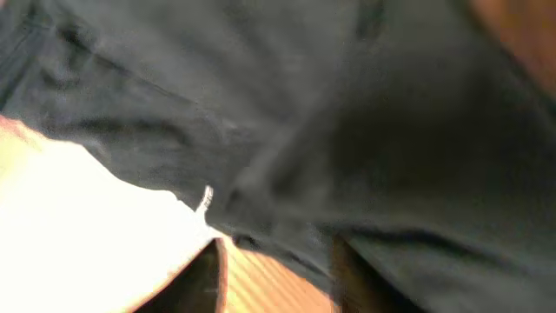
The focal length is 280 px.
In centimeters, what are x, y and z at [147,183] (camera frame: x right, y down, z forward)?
(-6.5, 1.4, 14.3)

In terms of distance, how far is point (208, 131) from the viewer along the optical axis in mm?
141

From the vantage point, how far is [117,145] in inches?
5.37

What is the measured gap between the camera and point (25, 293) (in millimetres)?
206

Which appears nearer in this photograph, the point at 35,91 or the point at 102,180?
the point at 35,91

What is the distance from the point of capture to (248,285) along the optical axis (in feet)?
0.574

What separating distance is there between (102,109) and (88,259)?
11.3 cm

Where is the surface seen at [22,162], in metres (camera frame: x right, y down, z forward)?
(-0.151, 0.004, 0.166)

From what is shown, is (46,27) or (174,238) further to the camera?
(174,238)

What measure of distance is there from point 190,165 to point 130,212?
6.1 cm

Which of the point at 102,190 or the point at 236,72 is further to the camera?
the point at 102,190

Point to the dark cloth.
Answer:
[287,113]

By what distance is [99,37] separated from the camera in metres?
0.127

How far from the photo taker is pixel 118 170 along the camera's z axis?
141 mm

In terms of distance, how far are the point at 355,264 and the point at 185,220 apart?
11.9 centimetres

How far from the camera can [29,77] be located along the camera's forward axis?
0.438ft

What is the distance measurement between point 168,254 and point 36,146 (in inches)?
3.88

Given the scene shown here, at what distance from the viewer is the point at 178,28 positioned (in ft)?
0.365
